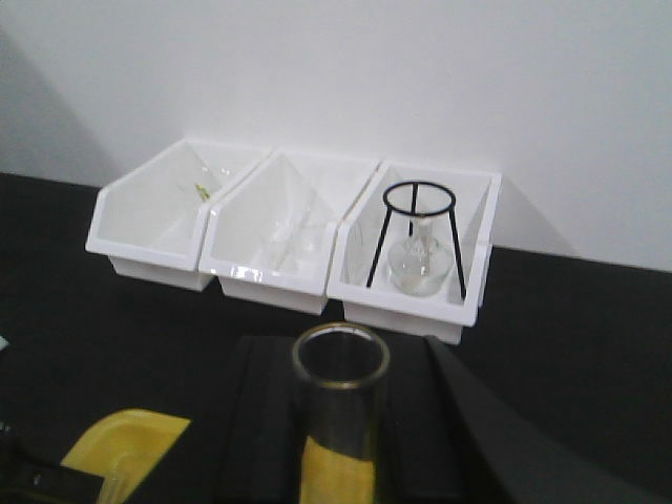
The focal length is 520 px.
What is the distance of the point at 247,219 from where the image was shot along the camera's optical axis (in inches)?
26.54

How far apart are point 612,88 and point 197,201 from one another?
0.57m

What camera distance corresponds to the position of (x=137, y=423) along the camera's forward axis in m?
0.46

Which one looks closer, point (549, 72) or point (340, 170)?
point (549, 72)

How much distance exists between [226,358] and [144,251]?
0.570 feet

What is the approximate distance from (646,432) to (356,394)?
0.49 metres

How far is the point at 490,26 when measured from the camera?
0.59m

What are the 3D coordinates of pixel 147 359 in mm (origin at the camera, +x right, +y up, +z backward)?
(-205, -134, -566)

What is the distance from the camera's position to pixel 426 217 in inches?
22.39

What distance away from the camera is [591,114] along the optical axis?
603mm

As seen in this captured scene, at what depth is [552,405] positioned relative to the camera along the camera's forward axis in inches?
19.60

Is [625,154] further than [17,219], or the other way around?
[17,219]

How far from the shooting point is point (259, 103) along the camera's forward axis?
0.74 metres

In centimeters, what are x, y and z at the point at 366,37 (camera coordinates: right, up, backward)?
(3.7, 24.5, -63.9)

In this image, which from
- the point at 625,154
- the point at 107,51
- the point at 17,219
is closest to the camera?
the point at 625,154

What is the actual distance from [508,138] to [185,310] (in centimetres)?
45.1

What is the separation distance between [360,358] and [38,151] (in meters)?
1.00

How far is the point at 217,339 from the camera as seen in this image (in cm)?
58.8

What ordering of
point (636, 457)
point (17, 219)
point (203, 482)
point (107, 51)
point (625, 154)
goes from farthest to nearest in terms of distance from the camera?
1. point (17, 219)
2. point (107, 51)
3. point (625, 154)
4. point (636, 457)
5. point (203, 482)

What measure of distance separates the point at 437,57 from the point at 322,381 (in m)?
0.60

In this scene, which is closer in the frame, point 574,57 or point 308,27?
point 574,57

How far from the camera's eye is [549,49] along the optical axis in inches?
22.90

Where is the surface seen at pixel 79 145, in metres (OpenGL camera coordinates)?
(-0.440, 0.156, -0.892)
